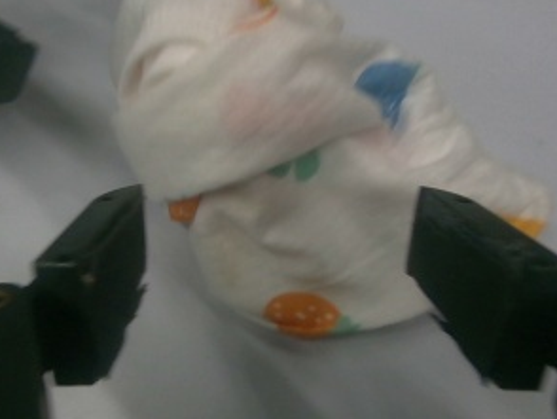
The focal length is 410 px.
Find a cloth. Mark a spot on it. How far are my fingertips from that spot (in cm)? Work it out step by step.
Where the fingertips would meet: at (268, 215), depth ≈ 11.2 cm
Cloth: at (288, 126), depth ≈ 11.0 cm
Forward = object depth - fingertip depth = 11.0 - 11.2 = -0.2 cm
Right of the fingertips ≈ 0.5 cm
Down from the fingertips ≈ -2.4 cm
Total distance = √(forward² + right² + down²) = √((-0.2)² + 0.5² + (-2.4)²) = 2.5 cm
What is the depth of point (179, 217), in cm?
13.3
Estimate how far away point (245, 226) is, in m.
0.12
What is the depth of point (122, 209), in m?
0.08
